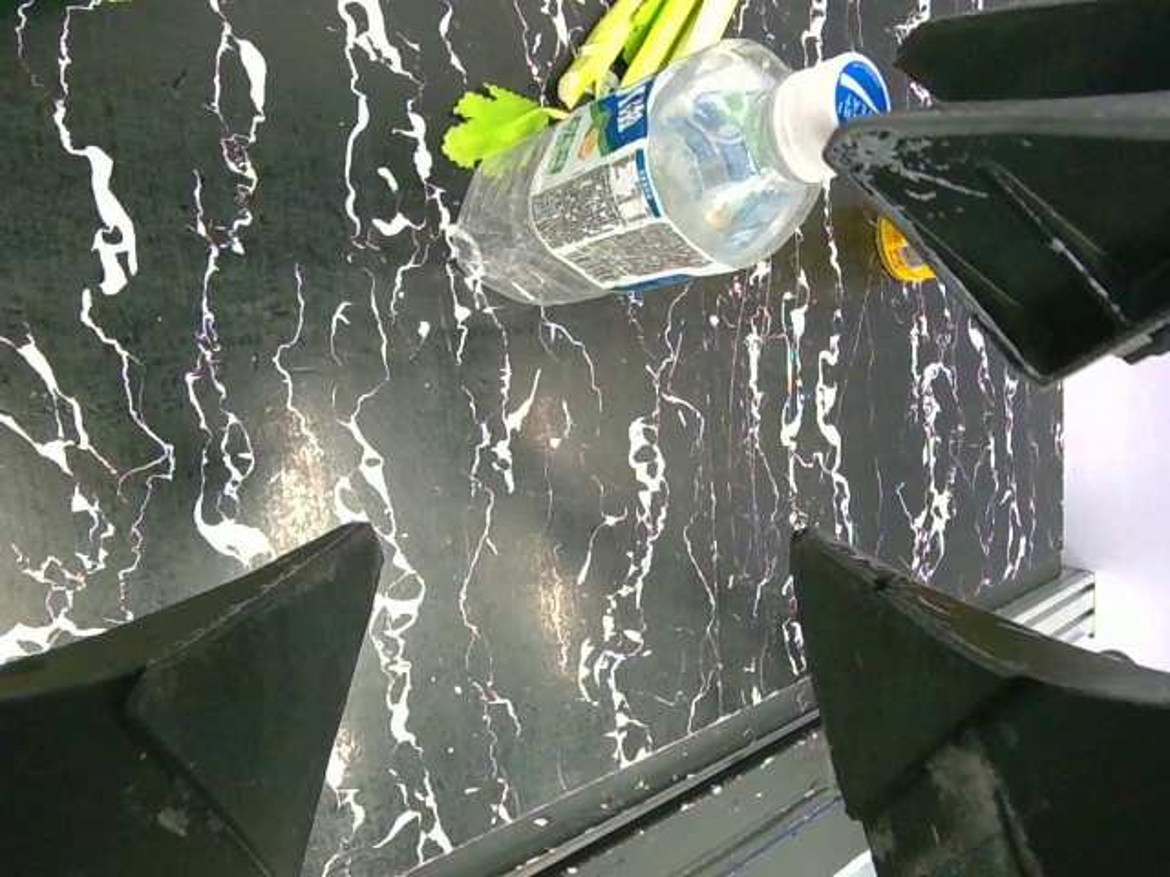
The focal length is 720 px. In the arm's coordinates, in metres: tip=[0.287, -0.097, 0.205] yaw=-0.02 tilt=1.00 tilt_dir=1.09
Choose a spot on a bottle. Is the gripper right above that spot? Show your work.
Bottle: pixel (684, 174)
Spot straight below the gripper: (320, 480)
Error right in the picture: about 0.061 m
Error up in the picture: about 0.099 m
Picture right, in the arm's axes = (cos(yaw), sin(yaw)) = (cos(-0.02), sin(-0.02)) = (1.000, -0.020)
Picture up, in the arm's axes = (-sin(yaw), cos(yaw)) = (0.020, 1.000)
Move = error right * picture right + error up * picture up = 0.061 * (1.000, -0.020) + 0.099 * (0.020, 1.000) = (0.063, 0.098) m
New position = tip + move = (0.287, -0.097) + (0.063, 0.098) = (0.350, 0.001) m
Distance to move = sqrt(0.063^2 + 0.098^2) = 0.117 m
Lined up (within 0.02 m)? 0.117 >= 0.02, so no
